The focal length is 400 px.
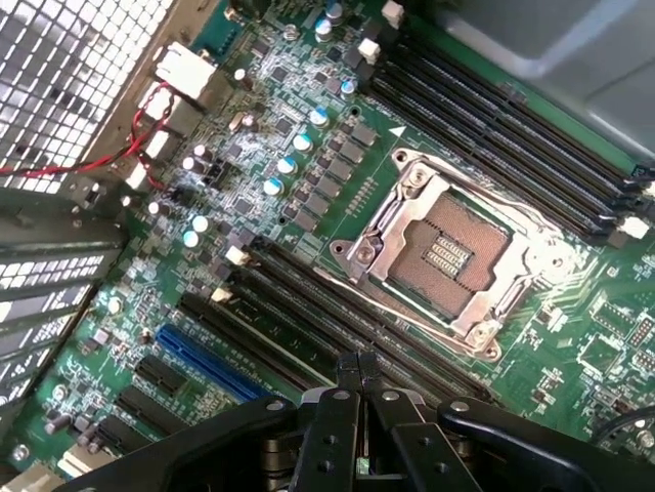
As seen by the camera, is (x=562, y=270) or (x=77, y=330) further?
(x=77, y=330)

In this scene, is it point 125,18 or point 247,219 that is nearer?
point 125,18

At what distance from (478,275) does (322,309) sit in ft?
0.260

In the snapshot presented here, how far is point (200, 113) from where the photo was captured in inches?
8.00

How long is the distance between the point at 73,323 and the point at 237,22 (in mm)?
181

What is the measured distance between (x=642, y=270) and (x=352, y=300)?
0.144m

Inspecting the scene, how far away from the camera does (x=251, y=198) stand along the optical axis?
209mm

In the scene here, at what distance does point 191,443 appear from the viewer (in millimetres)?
86

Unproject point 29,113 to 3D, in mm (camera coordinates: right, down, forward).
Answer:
(-103, -47, 138)

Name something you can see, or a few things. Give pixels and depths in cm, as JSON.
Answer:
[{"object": "metal CPU socket", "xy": [451, 255], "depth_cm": 20.2}]

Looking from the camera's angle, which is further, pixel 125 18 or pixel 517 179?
pixel 517 179

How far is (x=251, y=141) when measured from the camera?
20.8 centimetres

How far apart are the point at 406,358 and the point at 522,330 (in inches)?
2.35

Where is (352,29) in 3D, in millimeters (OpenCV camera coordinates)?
(13, -112, 202)

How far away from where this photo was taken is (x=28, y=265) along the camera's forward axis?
15.4 centimetres

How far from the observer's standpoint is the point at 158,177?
20.9cm

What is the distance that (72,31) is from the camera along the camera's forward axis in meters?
0.133

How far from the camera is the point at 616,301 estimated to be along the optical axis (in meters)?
0.198
